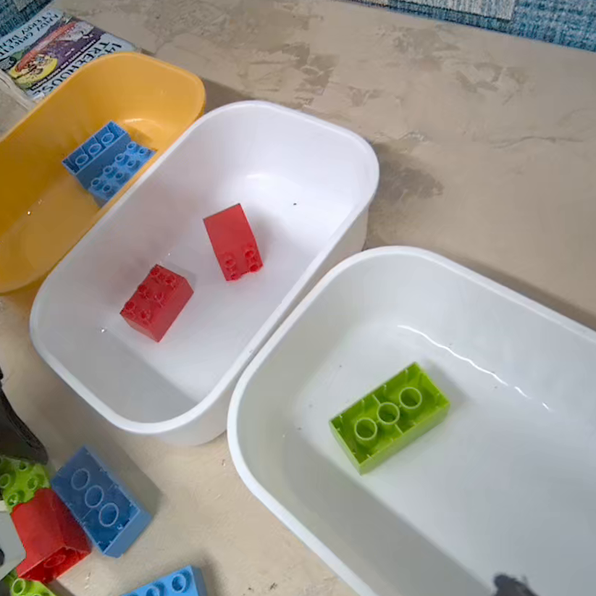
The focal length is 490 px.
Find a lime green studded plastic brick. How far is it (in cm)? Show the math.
Location: (376, 426)
Edges: (345, 449), (436, 386)
Size in the image = √((436 - 345)² + (449 - 386)²) = 111 px
Actual size ≈ 6.5 cm
Depth = focal length · actual size / size in the image = 490 · 6.5 / 111 = 28.7 cm
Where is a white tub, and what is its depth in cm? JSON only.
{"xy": [594, 478], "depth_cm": 26.7}
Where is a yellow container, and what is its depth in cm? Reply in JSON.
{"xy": [19, 206], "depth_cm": 47.4}
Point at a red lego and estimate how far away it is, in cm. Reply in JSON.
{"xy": [227, 224], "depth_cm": 37.4}
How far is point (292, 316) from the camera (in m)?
0.284
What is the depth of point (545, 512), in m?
0.266
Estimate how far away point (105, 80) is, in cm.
47.7
